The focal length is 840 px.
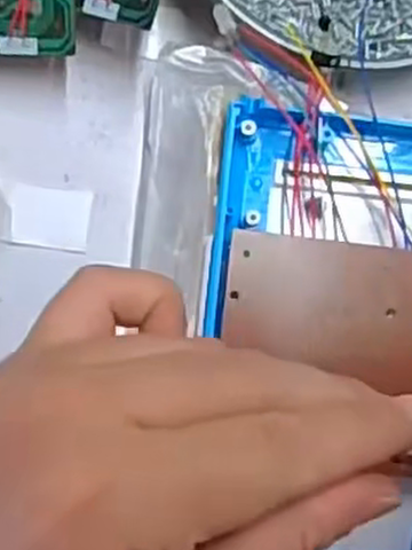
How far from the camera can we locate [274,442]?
17.5 centimetres

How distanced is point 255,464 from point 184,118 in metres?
0.14

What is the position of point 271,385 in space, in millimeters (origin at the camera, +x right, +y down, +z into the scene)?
(15, 25, 191)

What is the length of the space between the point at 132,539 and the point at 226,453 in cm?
2.5

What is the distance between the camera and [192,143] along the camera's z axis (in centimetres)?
27.4

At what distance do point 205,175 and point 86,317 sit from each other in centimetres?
7.8

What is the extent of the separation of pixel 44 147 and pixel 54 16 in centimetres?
4.7

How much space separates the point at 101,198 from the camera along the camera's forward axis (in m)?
0.30

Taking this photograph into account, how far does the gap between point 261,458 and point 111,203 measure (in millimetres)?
154

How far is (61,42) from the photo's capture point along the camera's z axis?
11.16 inches

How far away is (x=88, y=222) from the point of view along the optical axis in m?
0.30

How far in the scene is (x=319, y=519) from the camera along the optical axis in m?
0.19

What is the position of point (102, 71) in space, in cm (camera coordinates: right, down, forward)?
(-3.7, -7.3, 30.6)

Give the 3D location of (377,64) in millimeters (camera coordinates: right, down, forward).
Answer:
(62, -76, 301)

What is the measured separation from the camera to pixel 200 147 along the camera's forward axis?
0.27 m

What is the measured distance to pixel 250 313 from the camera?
26.3 cm

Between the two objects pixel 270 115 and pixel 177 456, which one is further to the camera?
pixel 270 115

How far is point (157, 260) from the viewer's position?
275 millimetres
